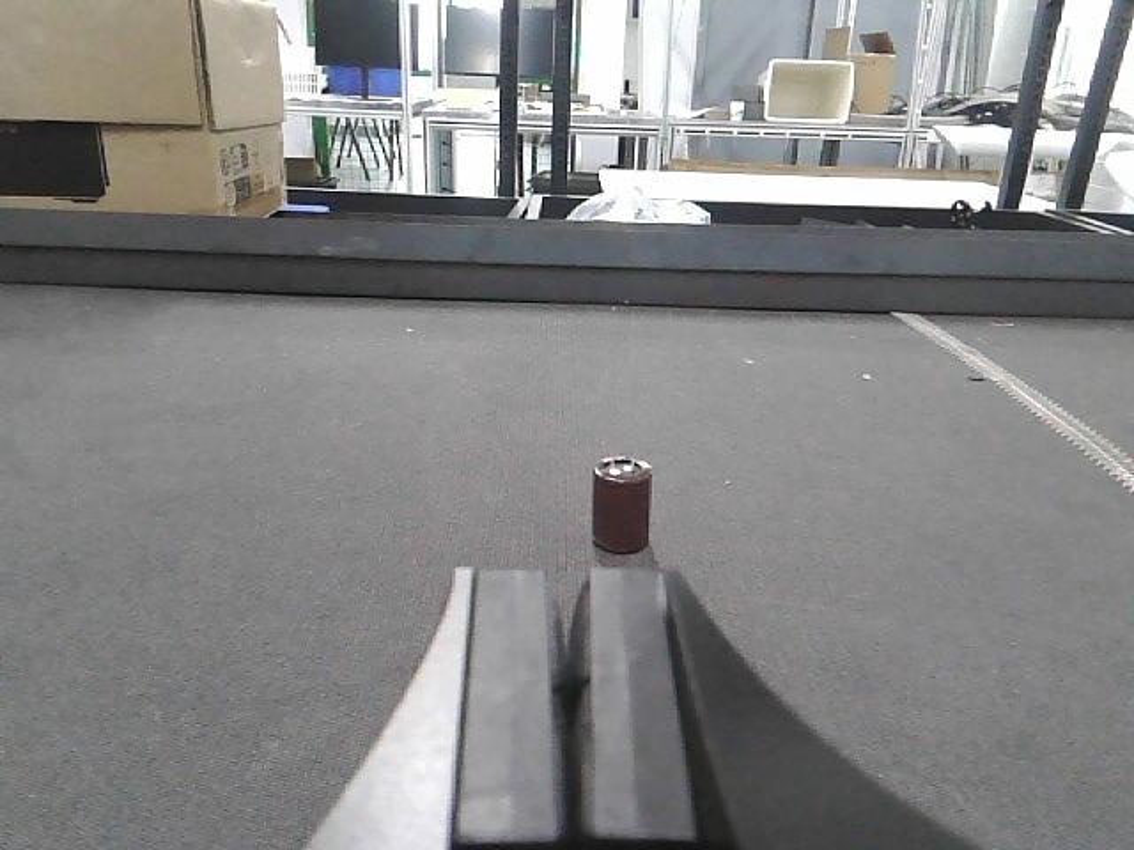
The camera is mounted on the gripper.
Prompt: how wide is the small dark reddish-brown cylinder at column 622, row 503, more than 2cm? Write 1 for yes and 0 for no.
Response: 1

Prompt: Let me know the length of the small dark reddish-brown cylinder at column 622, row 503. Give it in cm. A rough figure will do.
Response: About 5cm.

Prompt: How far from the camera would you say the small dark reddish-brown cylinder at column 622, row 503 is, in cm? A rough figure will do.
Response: Close to 47cm.

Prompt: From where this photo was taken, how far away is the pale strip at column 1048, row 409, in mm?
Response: Depth: 672mm.

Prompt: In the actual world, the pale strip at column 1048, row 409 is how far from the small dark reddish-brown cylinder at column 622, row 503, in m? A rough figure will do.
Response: roughly 0.40m

